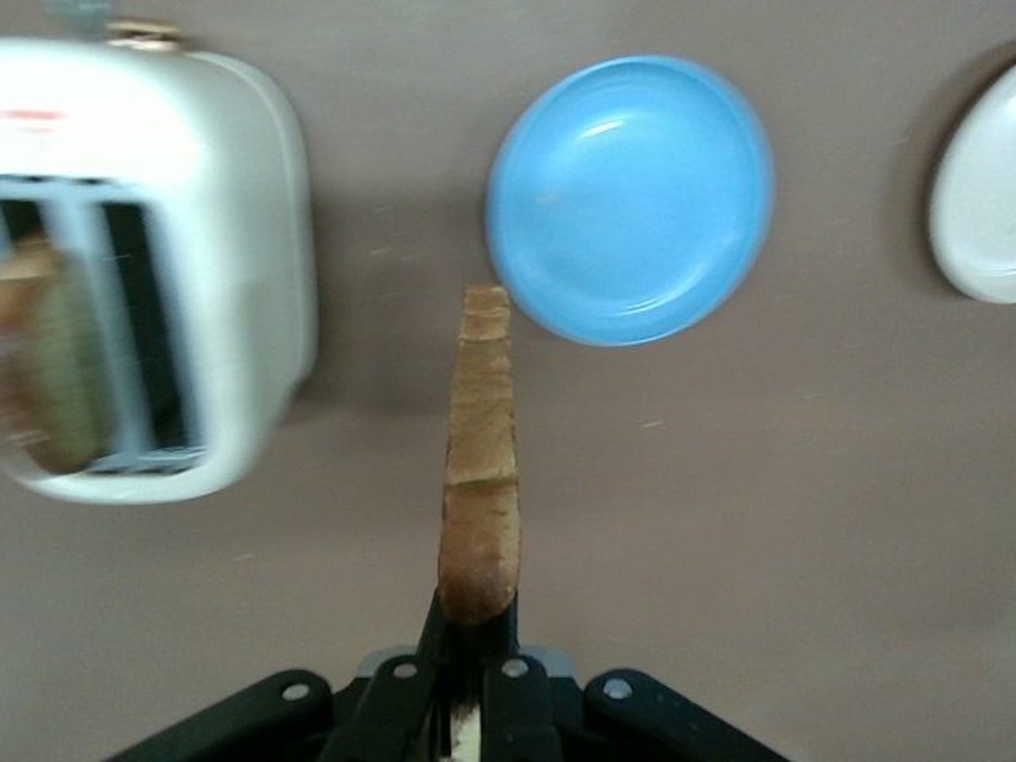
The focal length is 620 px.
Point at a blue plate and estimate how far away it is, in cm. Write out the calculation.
Pixel: (629, 194)
Endpoints: (630, 57), (630, 343)
Apparent size = 343 − 57 = 286 px
True size ≈ 19.7 cm
Depth = focal length × true size / apparent size = 620 × 19.7 / 286 = 42.7 cm
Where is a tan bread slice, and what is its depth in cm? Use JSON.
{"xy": [478, 559], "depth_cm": 13.0}
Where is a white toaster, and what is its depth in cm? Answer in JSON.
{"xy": [156, 162], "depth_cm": 26.0}
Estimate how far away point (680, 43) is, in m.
0.410
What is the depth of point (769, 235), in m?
0.476
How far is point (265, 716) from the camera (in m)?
0.102
